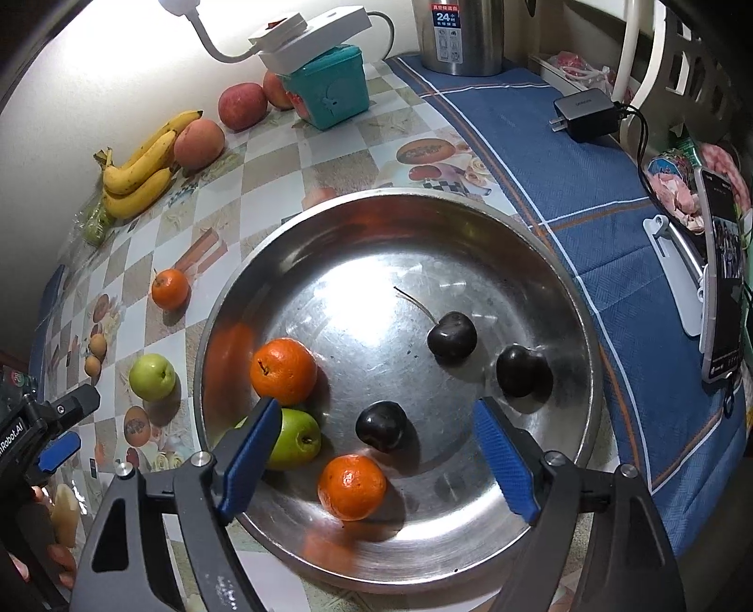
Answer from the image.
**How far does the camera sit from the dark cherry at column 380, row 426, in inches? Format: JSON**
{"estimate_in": 5.5}

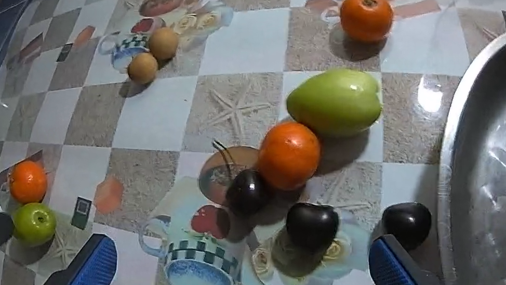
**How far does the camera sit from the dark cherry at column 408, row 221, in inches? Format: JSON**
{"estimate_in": 5.5}

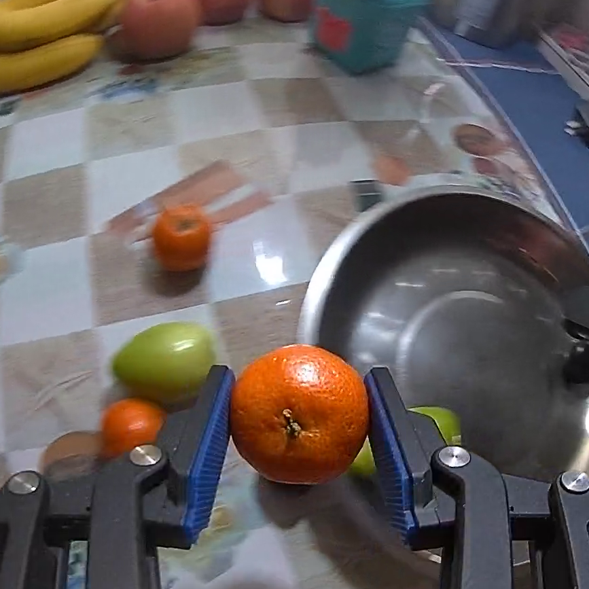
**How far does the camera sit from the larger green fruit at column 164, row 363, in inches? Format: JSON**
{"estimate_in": 7.0}

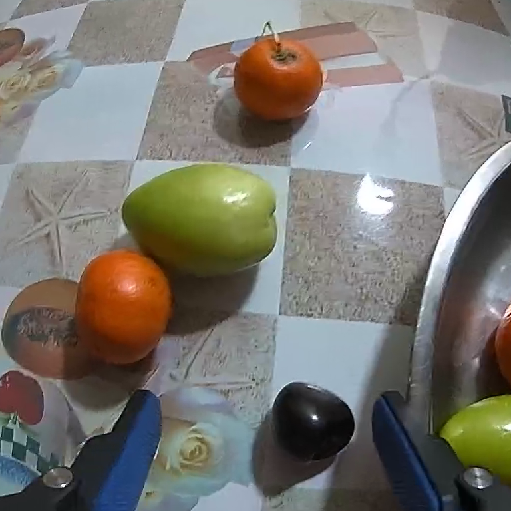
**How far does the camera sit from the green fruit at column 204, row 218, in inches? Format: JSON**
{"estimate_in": 4.8}

